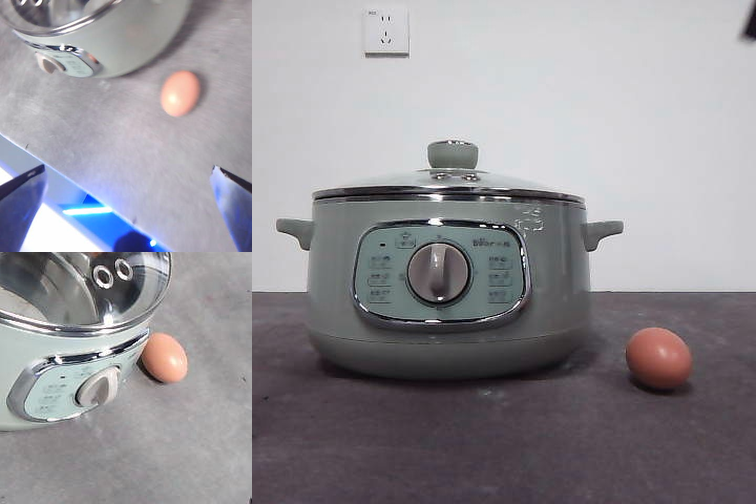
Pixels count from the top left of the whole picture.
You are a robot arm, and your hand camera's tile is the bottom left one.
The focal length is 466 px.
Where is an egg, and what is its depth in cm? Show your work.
Location: (165, 357)
Opposite edges: (156, 379), (176, 339)
Size in pixels = √((176 - 156)² + (379 - 339)²) = 45 px
Actual size ≈ 4.8 cm
Depth = focal length × actual size / size in pixels = 466 × 4.8 / 45 = 49.7 cm
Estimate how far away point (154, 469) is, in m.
0.436
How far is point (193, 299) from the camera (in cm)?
61.6
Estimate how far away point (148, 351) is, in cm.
48.8
